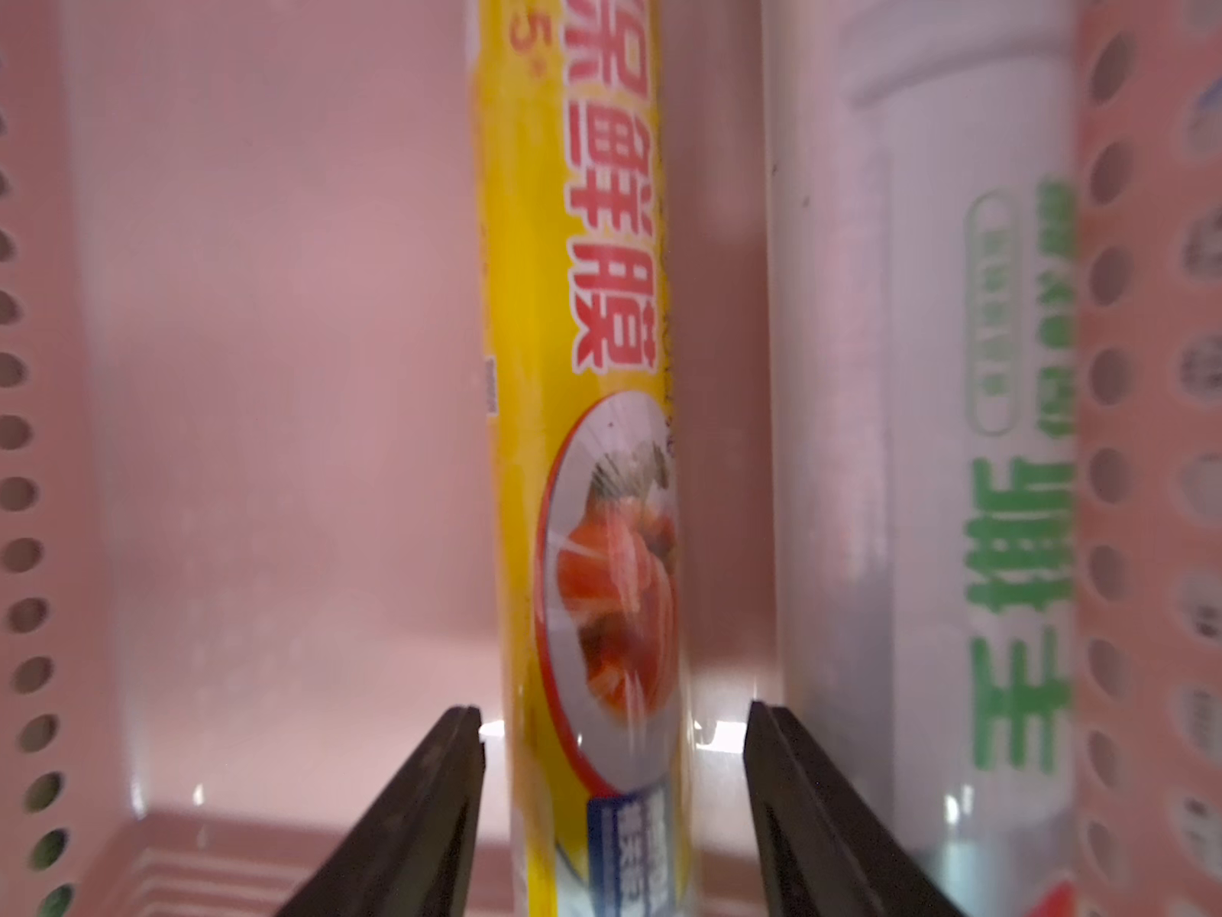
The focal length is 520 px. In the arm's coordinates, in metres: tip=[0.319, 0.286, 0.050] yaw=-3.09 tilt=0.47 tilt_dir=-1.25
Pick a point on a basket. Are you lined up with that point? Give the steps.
Basket: pixel (268, 397)
Going straight down, the gripper lands at: (613, 744)
Gap right in the image: about -0.103 m
Gap up in the image: about 0.063 m
Image right, in the arm's axes = (cos(yaw), sin(yaw)) = (cos(-3.09), sin(-3.09)) = (-0.999, -0.052)
Image up, in the arm's axes = (-sin(yaw), cos(yaw)) = (0.052, -0.999)
Move = gap right * image right + gap up * image up = -0.103 * (-0.999, -0.052) + 0.063 * (0.052, -0.999) = (0.106, -0.058) m
Goal = tip + move = (0.319, 0.286) + (0.106, -0.058) = (0.425, 0.228) m
Distance to move = sqrt(0.106^2 + (-0.058)^2) = 0.121 m
Lined up (within 0.02 m)? 0.121 >= 0.02, so no
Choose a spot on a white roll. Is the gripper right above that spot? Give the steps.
White roll: pixel (919, 397)
Going straight down, the gripper lands at: (613, 744)
Gap right in the image: about 0.047 m
Gap up in the image: about 0.060 m
Image right, in the arm's axes = (cos(yaw), sin(yaw)) = (cos(-3.09), sin(-3.09)) = (-0.999, -0.052)
Image up, in the arm's axes = (-sin(yaw), cos(yaw)) = (0.052, -0.999)
Move = gap right * image right + gap up * image up = 0.047 * (-0.999, -0.052) + 0.060 * (0.052, -0.999) = (-0.044, -0.062) m
Goal = tip + move = (0.319, 0.286) + (-0.044, -0.062) = (0.275, 0.224) m
Distance to move = sqrt((-0.044)^2 + (-0.062)^2) = 0.076 m
Lined up (within 0.02 m)? 0.076 >= 0.02, so no
